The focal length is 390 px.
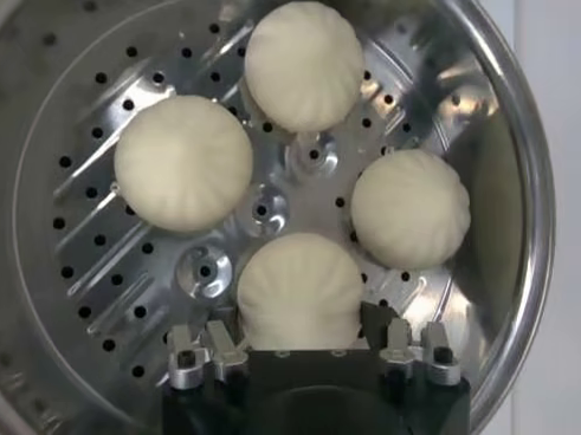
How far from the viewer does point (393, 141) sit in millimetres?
263

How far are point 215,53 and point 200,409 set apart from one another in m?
0.21

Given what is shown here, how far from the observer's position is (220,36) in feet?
0.82

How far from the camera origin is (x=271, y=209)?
0.25 meters

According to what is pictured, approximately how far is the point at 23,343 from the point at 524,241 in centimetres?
25.7

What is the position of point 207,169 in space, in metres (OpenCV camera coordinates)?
(-0.042, -0.024, 0.196)

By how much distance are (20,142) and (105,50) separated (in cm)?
7.3

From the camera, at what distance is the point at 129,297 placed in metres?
0.22

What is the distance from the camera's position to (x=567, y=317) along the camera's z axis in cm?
41.6

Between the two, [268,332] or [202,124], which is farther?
[268,332]

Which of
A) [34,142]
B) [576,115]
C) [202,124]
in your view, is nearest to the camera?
[202,124]

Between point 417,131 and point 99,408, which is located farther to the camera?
point 417,131

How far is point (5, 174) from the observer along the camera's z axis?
7.89 inches

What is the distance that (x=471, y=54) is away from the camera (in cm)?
21.0

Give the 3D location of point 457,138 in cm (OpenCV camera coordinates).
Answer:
(10.3, -4.9, 24.5)

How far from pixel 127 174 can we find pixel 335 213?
0.13 m

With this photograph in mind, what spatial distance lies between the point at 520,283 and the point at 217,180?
16.6cm

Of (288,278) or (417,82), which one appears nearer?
(288,278)

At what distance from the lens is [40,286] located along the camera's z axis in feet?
0.69

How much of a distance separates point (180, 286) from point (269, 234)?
0.202 feet

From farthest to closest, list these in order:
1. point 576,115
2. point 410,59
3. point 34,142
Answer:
1. point 576,115
2. point 410,59
3. point 34,142

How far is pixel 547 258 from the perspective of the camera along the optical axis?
7.80 inches

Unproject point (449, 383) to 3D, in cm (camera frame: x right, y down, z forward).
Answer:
(6.0, 6.3, 14.8)
